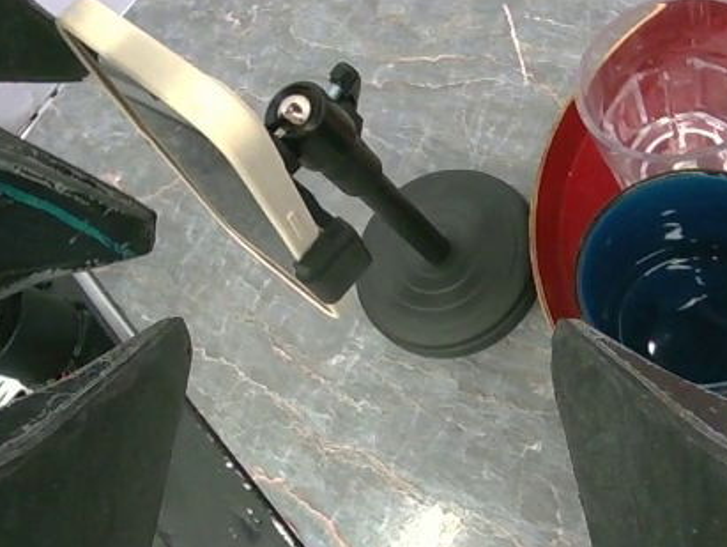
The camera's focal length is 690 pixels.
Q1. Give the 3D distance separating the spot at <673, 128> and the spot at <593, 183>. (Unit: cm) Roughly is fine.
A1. 5

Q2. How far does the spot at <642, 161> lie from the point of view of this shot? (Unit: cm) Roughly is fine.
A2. 28

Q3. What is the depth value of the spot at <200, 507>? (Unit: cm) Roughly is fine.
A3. 42

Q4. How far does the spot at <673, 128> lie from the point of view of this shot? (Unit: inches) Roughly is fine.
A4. 14

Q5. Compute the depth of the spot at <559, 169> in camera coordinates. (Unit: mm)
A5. 377

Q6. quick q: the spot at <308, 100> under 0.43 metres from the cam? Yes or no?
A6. yes

